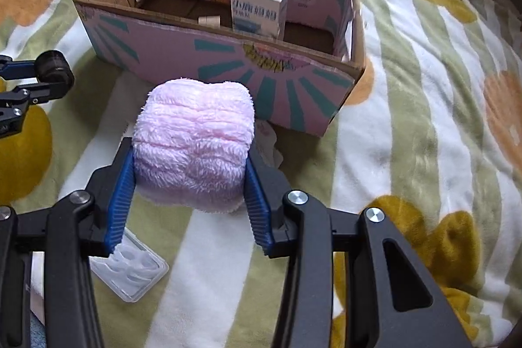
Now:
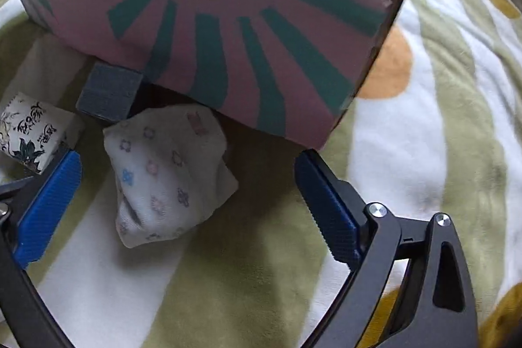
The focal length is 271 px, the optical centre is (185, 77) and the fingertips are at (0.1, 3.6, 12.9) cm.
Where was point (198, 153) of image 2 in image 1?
[265, 145]
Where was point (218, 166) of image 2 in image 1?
[273, 150]
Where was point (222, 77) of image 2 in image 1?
[271, 105]
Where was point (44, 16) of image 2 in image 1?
[123, 59]
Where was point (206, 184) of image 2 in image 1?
[272, 159]
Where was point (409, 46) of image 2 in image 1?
[372, 66]
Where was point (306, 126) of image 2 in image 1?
[315, 126]
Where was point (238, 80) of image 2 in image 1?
[280, 107]
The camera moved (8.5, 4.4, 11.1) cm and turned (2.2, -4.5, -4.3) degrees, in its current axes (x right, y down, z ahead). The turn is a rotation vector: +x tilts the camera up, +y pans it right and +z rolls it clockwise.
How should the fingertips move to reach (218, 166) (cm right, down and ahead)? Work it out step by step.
Match in image 1: (273, 150)
Lens distortion: too large to triangulate
Depth ≈ 13.0 cm
Right of the camera ≈ 1.6 cm
Down from the camera ≈ 4.5 cm
Offset = (right, down, depth) - fingertips = (1.6, 4.5, 13.0) - (0.1, 3.6, 12.9) = (1.5, 0.9, 0.1) cm
Between the fingers? yes
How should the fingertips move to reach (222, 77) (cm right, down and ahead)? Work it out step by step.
Match in image 1: (271, 105)
Lens distortion: small
Without the rotation = (271, 105) rotated by (-2.2, 4.5, 4.3) degrees = (293, 124)
Shift in x = 293 - 222 = 71 px
Pixels from centre = 293 - 185 = 108 px
Depth = (focal length × move right - pixels from centre × move ahead) / shift = (271 × 8.5 - 108 × 11.1) / 71 = (2303.5 - 1198.8) / 71 = 1104.7 / 71 = 15.6 cm
Right of the camera = (x - centre x) × depth / focal length = (222 - 185) × 15.6 / 271 = 2.1 cm
Down from the camera = (y - centre y) × depth / focal length = (77 - 77) × 15.6 / 271 = 0.0 cm
Offset = (right, down, depth) - fingertips = (2.1, 0.0, 15.6) - (0.1, 3.6, 12.9) = (2.0, -3.6, 2.7) cm
Between the fingers? no
